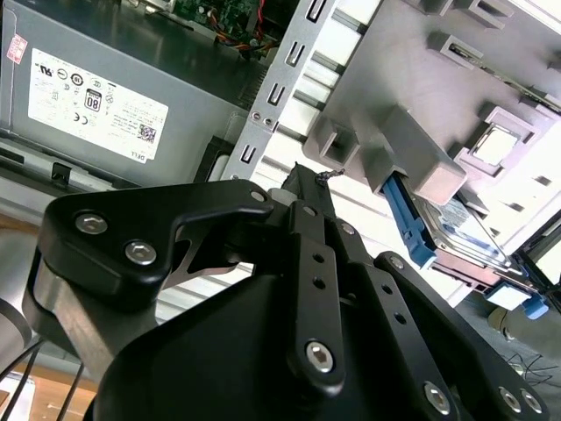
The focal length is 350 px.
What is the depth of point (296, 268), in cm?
8.5
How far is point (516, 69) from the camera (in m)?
0.322
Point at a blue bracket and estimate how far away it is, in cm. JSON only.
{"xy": [409, 225], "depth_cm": 28.2}
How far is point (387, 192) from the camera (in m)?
0.339
